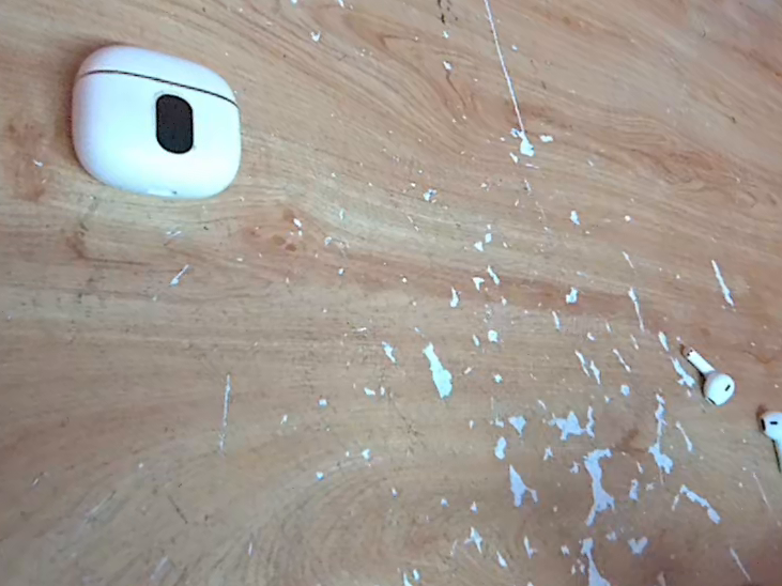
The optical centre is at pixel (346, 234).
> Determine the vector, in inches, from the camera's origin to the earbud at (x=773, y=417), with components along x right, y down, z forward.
(9.2, 4.2, 16.3)
